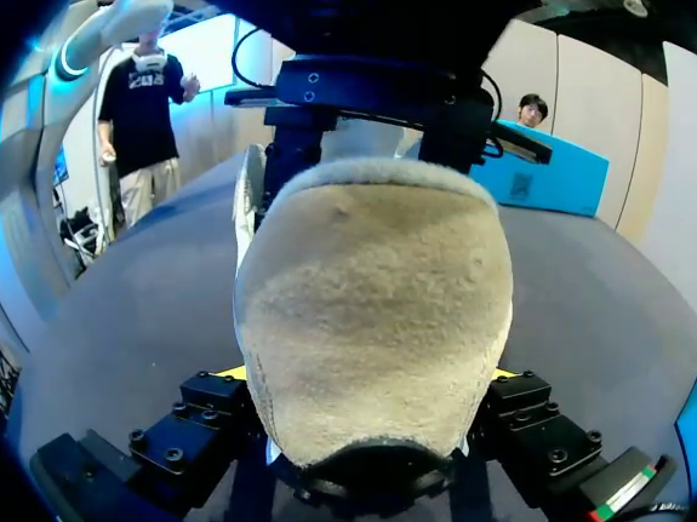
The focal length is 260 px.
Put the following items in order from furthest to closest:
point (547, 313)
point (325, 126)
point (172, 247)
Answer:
point (172, 247) → point (547, 313) → point (325, 126)

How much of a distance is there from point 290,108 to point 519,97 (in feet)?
6.786

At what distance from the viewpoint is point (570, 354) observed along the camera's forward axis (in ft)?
0.410

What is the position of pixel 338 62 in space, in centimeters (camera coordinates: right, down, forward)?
(-0.5, -6.7, 6.6)

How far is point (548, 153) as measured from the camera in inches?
2.67

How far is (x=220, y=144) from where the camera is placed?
1.697m

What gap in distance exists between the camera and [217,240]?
270 millimetres

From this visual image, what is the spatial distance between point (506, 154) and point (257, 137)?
190.4cm

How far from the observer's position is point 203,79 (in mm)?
1321

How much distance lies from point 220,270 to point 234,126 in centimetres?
194.3

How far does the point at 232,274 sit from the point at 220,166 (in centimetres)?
59.5

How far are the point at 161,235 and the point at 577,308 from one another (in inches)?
19.73

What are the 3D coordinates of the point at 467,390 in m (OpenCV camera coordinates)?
(0.030, 0.033, 0.054)

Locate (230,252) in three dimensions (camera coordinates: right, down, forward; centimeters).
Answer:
(-12.3, -0.9, 24.7)

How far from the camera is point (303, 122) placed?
0.086 meters

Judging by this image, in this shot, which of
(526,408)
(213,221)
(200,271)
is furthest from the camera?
(213,221)

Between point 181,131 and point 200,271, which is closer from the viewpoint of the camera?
point 200,271

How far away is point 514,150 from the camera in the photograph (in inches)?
2.95

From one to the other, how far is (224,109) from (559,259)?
7.018ft

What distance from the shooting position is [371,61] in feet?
0.210

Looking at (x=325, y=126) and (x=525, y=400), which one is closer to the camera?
(x=525, y=400)

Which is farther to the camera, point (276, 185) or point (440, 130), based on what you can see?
point (276, 185)

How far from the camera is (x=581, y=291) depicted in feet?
0.590
